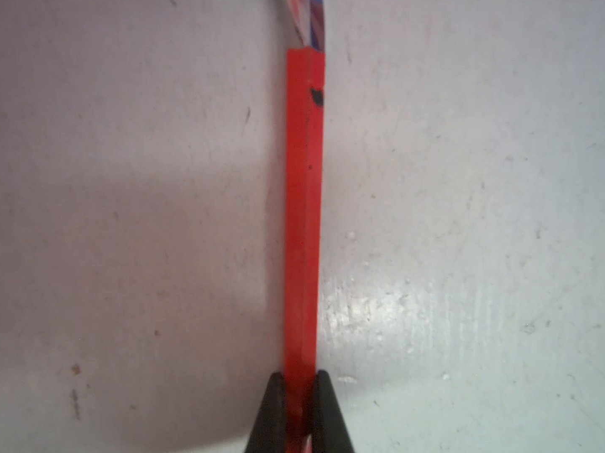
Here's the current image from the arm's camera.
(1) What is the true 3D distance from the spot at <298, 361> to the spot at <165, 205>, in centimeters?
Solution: 6.2 cm.
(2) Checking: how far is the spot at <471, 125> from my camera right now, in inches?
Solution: 3.7 in.
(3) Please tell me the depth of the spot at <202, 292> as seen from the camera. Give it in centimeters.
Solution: 8.7 cm.
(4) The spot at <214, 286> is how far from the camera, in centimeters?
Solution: 8.7 cm.
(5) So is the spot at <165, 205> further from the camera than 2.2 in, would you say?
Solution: Yes.
